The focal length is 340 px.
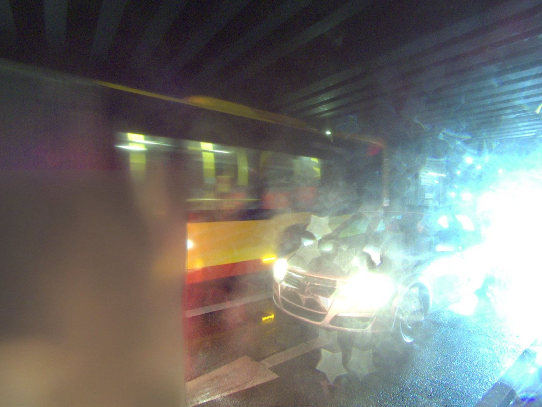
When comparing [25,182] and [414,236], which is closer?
[25,182]

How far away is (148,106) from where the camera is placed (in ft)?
14.3

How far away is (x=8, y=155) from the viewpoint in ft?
11.5

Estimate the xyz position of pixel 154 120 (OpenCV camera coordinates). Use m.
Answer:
(-1.53, -1.04, 4.45)

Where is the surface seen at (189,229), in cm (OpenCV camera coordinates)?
(-115, 36, 479)

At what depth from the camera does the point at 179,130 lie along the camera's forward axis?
486 cm

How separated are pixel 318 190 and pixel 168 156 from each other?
3.89m

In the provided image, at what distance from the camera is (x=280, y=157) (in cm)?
869

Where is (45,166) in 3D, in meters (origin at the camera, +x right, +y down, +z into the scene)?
(-2.43, -0.39, 3.71)

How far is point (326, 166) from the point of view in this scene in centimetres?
680

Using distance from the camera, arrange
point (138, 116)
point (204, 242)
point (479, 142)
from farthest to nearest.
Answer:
point (479, 142) > point (204, 242) > point (138, 116)

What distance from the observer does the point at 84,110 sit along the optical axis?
13.0 feet

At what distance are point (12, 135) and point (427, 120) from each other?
17.3 m

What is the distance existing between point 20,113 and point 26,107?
0.09m

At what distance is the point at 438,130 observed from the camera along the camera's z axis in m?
18.5

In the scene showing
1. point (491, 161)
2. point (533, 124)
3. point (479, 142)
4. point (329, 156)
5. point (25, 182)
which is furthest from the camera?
point (491, 161)

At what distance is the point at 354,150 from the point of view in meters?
7.57

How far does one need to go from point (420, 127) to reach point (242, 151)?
46.4ft

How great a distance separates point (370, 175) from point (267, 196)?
3404 mm

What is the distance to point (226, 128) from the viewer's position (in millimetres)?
5213

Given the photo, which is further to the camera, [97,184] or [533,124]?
[533,124]

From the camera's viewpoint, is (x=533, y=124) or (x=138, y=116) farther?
(x=533, y=124)

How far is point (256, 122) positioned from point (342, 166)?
2.79 meters
